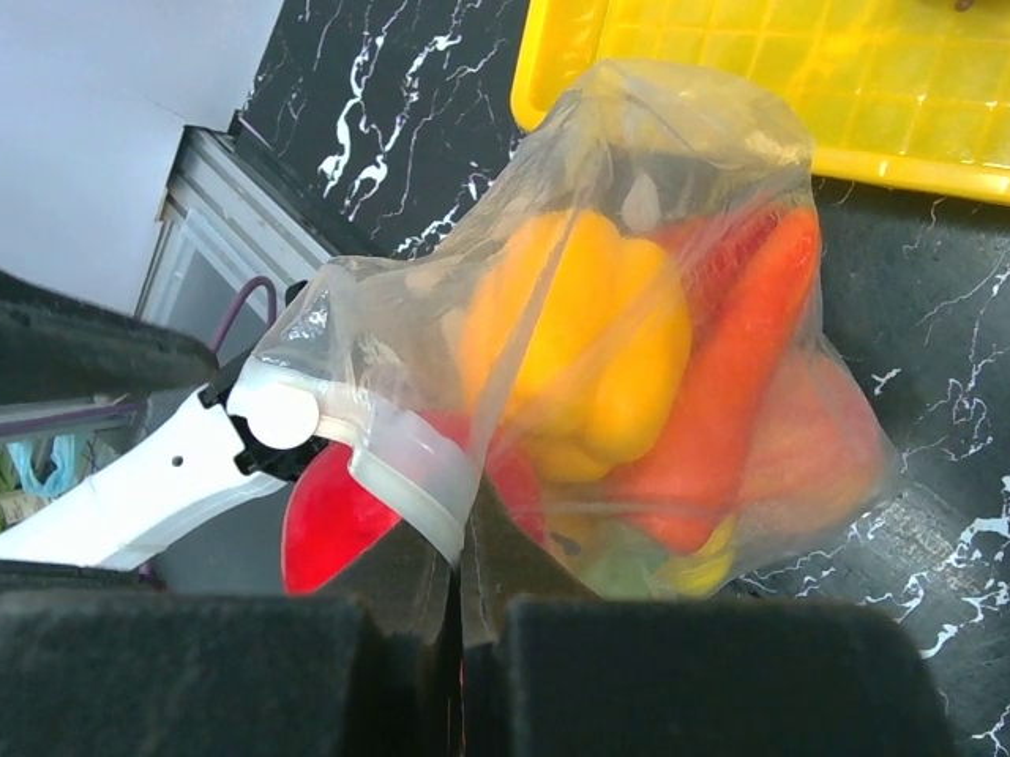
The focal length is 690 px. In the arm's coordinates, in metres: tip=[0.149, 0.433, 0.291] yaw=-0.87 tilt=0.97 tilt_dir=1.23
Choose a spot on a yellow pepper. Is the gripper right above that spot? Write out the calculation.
Yellow pepper: pixel (587, 347)
Where the gripper would land: (755, 387)
Offset right in the picture: about 0.012 m, ignoring height (the point only appears left of the landing spot because of the viewpoint)
Offset up in the picture: about 0.027 m
Picture right, in the arm's axes = (cos(yaw), sin(yaw)) = (cos(-0.87), sin(-0.87)) = (0.645, -0.764)
Picture up, in the arm's axes = (-sin(yaw), cos(yaw)) = (0.764, 0.645)
Move = offset right * picture right + offset up * picture up = 0.012 * (0.645, -0.764) + 0.027 * (0.764, 0.645) = (0.028, 0.008) m
Target = tip + move = (0.149, 0.433) + (0.028, 0.008) = (0.177, 0.441) m
Distance to move = sqrt(0.028^2 + 0.008^2) = 0.029 m
Lined up (within 0.02 m)? 0.029 >= 0.02, so no
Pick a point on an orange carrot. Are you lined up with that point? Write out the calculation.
Orange carrot: pixel (728, 379)
Where the gripper would land: (755, 387)
Offset right in the picture: about 0.033 m, ignoring height (the point only appears left of the landing spot because of the viewpoint)
Offset up in the picture: about 0.016 m
Picture right, in the arm's axes = (cos(yaw), sin(yaw)) = (cos(-0.87), sin(-0.87)) = (0.645, -0.764)
Picture up, in the arm's axes = (-sin(yaw), cos(yaw)) = (0.764, 0.645)
Move = offset right * picture right + offset up * picture up = 0.033 * (0.645, -0.764) + 0.016 * (0.764, 0.645) = (0.034, -0.015) m
Target = tip + move = (0.149, 0.433) + (0.034, -0.015) = (0.183, 0.418) m
Distance to move = sqrt(0.034^2 + (-0.015)^2) = 0.037 m
Lined up (within 0.02 m)? 0.037 >= 0.02, so no
